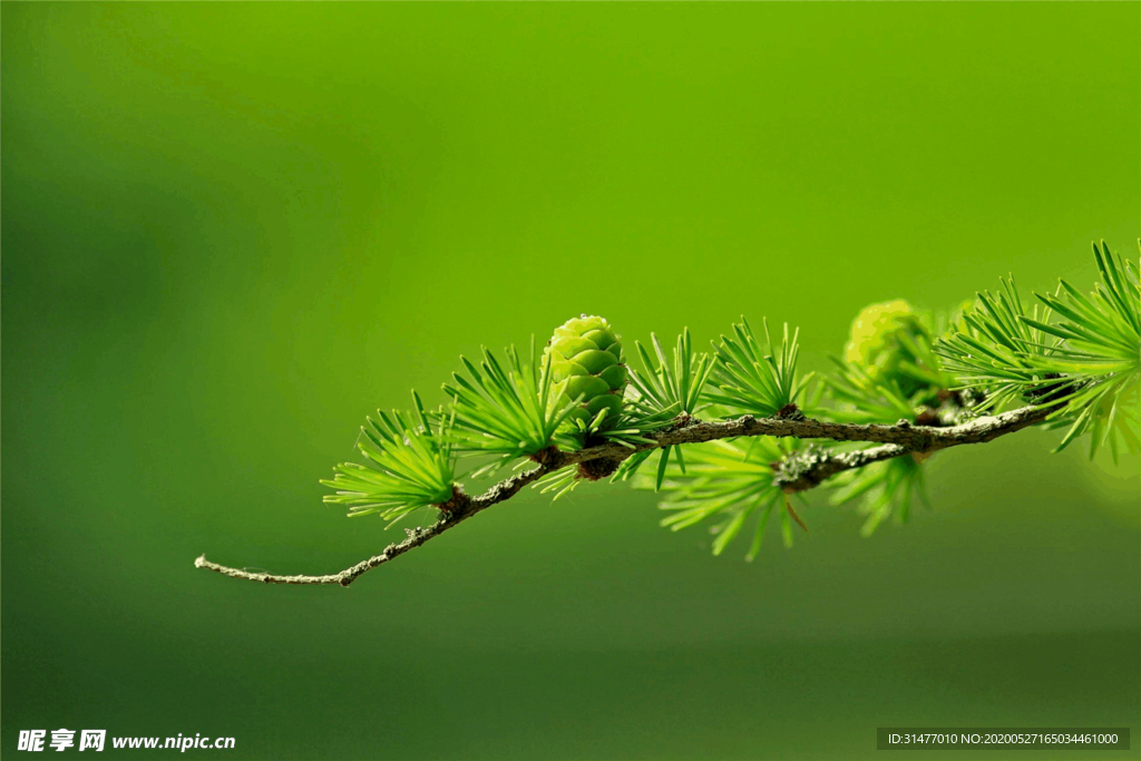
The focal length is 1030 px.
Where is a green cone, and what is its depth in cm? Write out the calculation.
Position in the image: (587, 369)
Endpoints: (576, 318), (603, 429)
Span in pixels = √((603 - 576)² + (429 - 318)²) = 114 px
True span ≈ 2.2 cm
Distance = focal length × true span / span in pixels = 1030 × 2.2 / 114 = 19.9 cm
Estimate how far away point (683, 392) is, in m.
0.205
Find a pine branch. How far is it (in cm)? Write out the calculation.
Position in the image: (694, 433)
Endpoints: (194, 564), (1036, 407)
Span in pixels = √((1036 - 194)² + (564 - 407)²) = 857 px
True span ≈ 16.6 cm
Distance = focal length × true span / span in pixels = 1030 × 16.6 / 857 = 20.0 cm
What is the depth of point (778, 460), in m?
0.254
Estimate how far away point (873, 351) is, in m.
0.258
